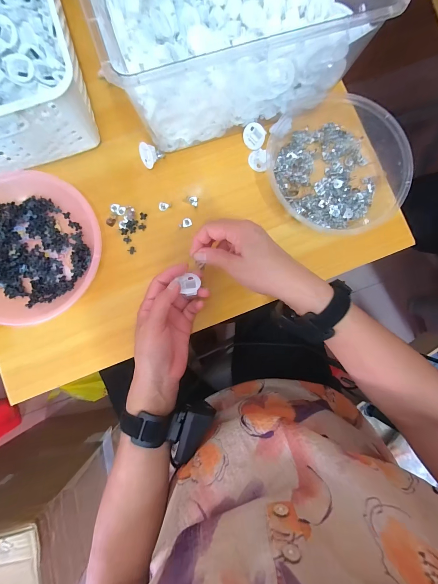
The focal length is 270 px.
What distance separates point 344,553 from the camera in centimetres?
18.4

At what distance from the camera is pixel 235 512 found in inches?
9.30

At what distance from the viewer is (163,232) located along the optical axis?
373mm

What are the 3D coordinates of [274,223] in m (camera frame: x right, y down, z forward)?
(0.079, -0.097, 0.377)

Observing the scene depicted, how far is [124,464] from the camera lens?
0.29 metres

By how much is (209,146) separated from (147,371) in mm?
320

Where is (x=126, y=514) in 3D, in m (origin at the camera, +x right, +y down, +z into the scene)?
(-0.094, 0.227, 0.271)

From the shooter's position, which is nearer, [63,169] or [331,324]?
[331,324]

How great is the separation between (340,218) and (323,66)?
0.578ft

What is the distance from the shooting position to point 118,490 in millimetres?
280

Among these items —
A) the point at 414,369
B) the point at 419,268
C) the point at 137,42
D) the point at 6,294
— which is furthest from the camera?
the point at 419,268

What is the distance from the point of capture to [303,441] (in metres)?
0.25

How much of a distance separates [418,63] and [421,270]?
20.88 inches

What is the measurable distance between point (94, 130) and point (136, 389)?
0.34 metres

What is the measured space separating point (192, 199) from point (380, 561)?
39.5cm

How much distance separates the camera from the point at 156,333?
292mm

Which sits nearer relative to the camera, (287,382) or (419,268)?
(287,382)

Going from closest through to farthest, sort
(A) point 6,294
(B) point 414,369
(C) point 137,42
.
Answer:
(B) point 414,369, (C) point 137,42, (A) point 6,294

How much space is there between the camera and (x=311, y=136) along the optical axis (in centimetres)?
38.6

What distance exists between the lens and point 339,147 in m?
0.39

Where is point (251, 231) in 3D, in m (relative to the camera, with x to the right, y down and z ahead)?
(0.033, -0.063, 0.276)

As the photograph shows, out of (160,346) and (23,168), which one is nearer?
(160,346)

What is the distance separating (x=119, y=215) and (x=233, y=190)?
165mm
